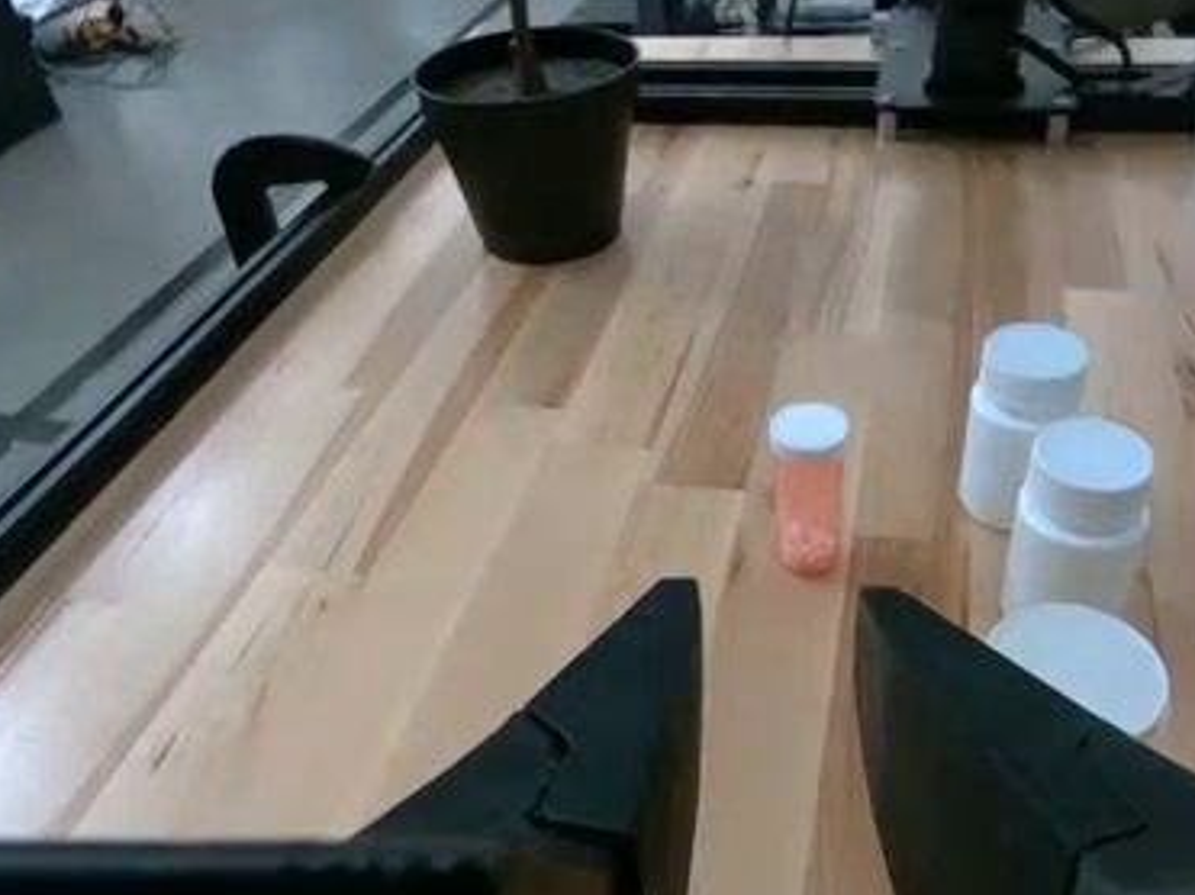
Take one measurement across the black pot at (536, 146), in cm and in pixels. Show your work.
True span ≈ 9.5 cm
Edge pixels: (442, 144), (626, 144)
Span in pixels = 626 − 442 = 184 px
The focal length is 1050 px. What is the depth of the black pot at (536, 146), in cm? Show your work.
Depth = focal length × true span / span in pixels = 1050 × 9.5 / 184 = 54.2 cm
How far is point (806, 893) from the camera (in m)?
0.286
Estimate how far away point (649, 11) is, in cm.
171.0
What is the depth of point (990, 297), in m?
0.522
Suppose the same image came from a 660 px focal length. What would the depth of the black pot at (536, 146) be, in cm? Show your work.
Depth = focal length × true span / span in pixels = 660 × 9.5 / 184 = 34.1 cm
